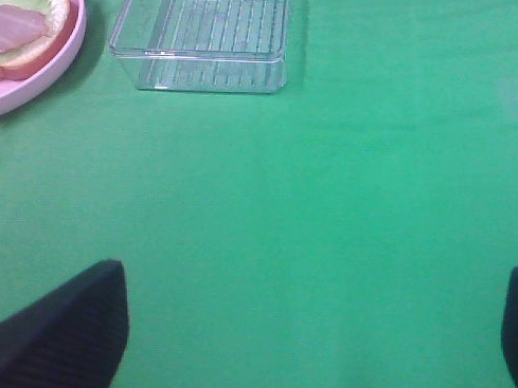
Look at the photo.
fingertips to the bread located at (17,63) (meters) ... 0.395
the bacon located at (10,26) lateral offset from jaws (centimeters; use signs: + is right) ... -24.3
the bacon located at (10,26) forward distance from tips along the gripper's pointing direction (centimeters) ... 34.6
